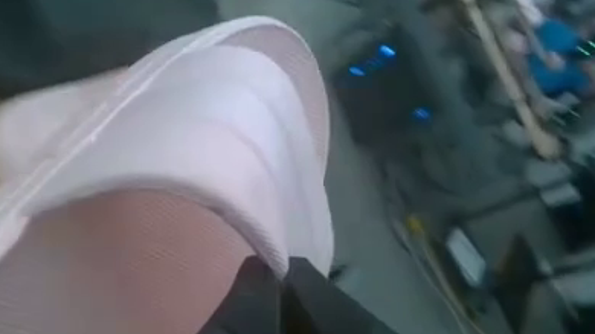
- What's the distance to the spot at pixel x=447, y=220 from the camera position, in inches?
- 138.2 in
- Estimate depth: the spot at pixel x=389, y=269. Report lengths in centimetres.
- 280.7 cm
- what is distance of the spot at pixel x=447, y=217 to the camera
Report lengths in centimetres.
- 349.5 cm
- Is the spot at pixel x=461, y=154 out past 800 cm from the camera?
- No
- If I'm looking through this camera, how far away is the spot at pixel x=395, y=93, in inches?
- 119.5 in
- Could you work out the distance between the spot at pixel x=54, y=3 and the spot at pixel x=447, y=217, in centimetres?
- 346.2 cm
